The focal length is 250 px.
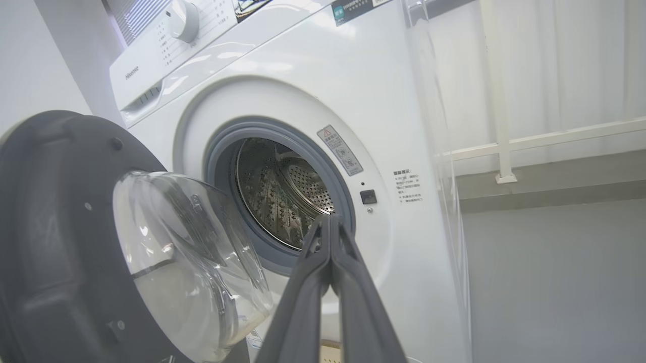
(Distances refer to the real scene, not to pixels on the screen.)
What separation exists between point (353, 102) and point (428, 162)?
116mm

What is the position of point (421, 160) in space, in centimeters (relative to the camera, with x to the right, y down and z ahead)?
(12.1, -2.5, 29.2)

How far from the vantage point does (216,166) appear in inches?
18.53

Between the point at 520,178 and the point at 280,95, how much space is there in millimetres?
1049

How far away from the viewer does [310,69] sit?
306mm

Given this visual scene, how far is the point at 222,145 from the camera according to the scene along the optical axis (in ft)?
1.419

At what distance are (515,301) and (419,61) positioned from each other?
64.4cm

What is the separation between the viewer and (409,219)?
327 millimetres

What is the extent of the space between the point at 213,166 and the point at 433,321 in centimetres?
46.1

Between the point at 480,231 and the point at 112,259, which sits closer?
the point at 112,259

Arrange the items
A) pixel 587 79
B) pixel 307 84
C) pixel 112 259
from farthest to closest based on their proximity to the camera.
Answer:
pixel 587 79 > pixel 307 84 > pixel 112 259

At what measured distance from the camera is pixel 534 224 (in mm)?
817

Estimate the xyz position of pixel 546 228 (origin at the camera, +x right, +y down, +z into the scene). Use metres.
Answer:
(0.743, 0.153, 0.775)

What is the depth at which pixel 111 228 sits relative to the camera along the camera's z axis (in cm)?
19.9

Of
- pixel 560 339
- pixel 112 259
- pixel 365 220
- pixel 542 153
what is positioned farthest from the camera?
pixel 542 153

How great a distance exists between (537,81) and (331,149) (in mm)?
924

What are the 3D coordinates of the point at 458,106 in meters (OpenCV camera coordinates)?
(0.536, -0.295, 0.940)

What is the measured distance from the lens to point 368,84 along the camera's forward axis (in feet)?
0.934

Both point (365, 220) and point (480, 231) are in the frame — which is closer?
point (365, 220)

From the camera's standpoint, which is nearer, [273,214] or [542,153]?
[273,214]

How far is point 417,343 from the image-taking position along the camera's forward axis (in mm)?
407

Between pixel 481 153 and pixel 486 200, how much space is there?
0.605ft

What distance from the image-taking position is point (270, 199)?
28.28 inches
